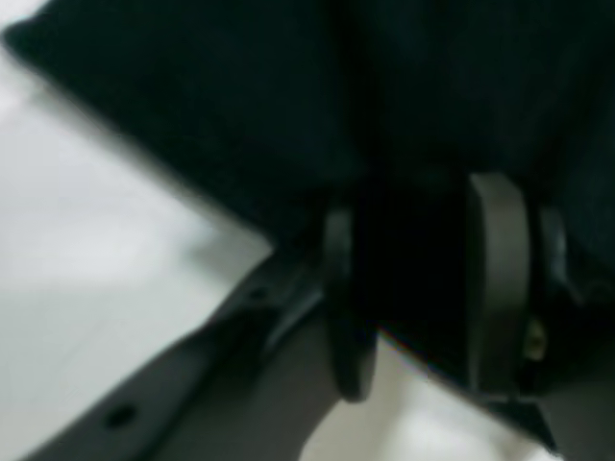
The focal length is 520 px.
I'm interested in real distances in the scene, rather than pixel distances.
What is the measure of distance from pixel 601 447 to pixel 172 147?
0.11 meters

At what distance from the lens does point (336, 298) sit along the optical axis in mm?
87

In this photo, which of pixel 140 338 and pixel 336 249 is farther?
pixel 140 338

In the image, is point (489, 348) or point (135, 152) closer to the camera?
point (489, 348)

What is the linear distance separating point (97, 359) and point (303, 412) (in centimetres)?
7.3

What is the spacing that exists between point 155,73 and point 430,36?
0.06 meters

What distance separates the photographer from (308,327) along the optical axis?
3.35 inches

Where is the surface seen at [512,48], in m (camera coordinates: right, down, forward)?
(0.048, -0.044, 0.118)

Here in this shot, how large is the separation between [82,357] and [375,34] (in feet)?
0.35

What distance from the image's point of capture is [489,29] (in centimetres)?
11.8

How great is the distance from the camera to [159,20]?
124 mm

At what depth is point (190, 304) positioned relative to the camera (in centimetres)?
14.1

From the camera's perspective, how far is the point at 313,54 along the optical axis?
0.12m

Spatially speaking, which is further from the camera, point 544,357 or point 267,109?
point 267,109

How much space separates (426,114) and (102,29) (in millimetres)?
75

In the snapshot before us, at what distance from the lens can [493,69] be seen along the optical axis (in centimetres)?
11.8

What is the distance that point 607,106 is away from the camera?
4.54 inches

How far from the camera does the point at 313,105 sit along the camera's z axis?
121 mm

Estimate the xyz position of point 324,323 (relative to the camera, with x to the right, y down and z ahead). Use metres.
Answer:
(0.003, 0.015, 0.089)

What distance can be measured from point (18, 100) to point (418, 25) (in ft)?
0.31

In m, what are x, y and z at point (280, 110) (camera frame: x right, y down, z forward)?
(-0.005, -0.026, 0.121)
